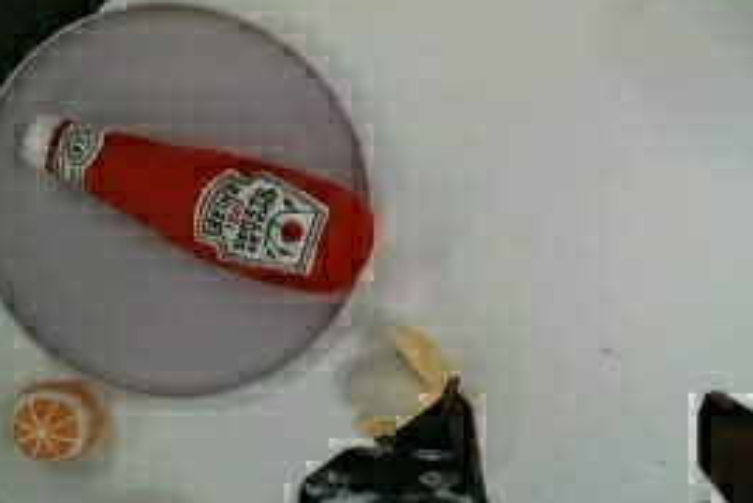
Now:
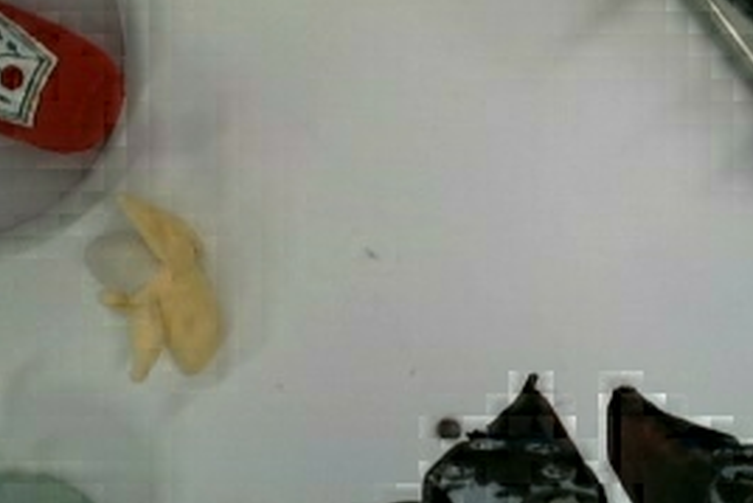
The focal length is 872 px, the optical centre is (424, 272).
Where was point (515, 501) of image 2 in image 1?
on the gripper
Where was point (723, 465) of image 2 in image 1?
on the gripper
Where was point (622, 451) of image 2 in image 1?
on the gripper
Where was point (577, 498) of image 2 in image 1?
on the gripper
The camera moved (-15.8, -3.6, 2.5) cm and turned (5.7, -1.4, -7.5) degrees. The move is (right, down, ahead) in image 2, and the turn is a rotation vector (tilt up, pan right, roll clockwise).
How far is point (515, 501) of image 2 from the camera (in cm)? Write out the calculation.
In image 1: it moves with the camera, so can't triangulate
Depth ≈ 11.5 cm
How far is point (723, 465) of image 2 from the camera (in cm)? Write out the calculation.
In image 1: it moves with the camera, so can't triangulate
Depth ≈ 13.1 cm
